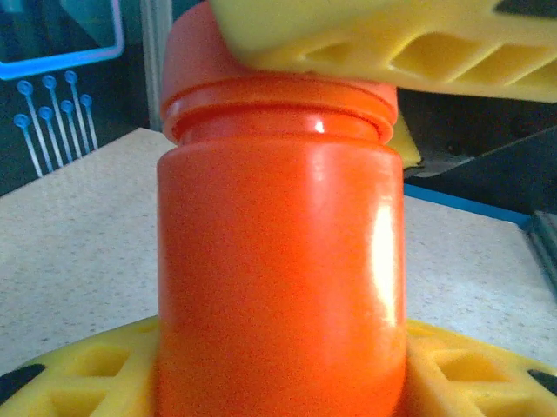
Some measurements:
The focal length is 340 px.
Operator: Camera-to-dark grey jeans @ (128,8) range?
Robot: I can't see the dark grey jeans here.
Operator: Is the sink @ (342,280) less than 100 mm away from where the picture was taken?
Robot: I can't find the sink in this picture.
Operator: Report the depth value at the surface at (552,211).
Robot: 575 mm, roughly.
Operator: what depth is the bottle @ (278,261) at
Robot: The bottle @ (278,261) sits about 53 mm away.
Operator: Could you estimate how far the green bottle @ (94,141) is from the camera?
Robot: I can't spot any green bottle.
